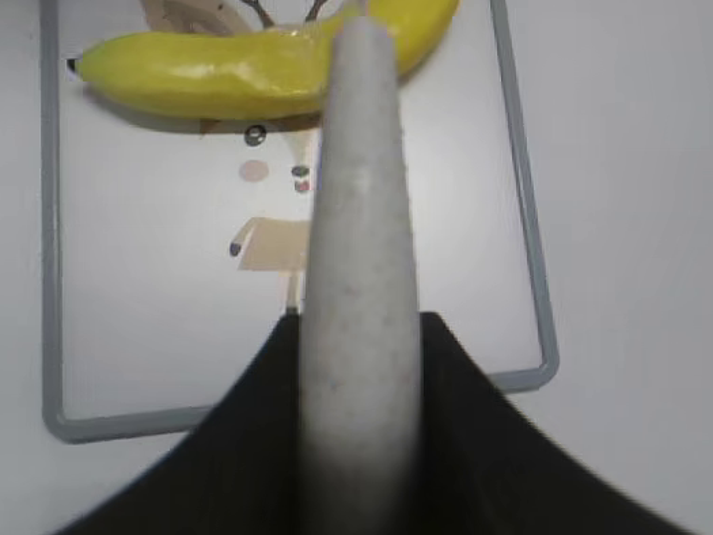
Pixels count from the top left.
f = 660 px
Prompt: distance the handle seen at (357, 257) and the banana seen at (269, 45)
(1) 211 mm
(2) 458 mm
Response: (1)

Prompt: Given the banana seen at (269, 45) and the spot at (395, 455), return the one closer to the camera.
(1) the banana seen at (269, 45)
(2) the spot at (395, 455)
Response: (2)

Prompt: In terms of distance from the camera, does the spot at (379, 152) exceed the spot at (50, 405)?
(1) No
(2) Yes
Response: (1)

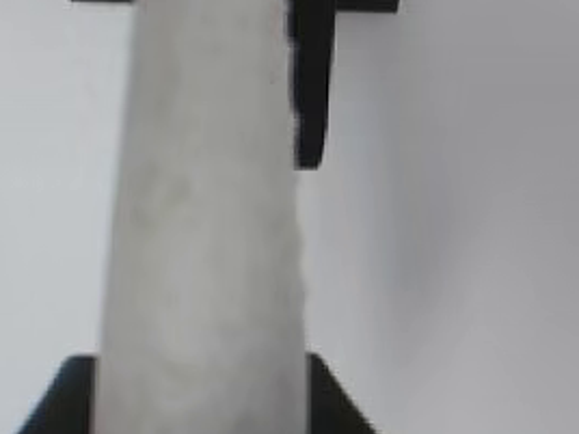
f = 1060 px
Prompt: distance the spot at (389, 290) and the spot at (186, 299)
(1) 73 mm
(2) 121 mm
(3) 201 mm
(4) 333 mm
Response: (3)

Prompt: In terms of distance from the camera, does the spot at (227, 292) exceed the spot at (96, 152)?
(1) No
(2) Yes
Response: (1)

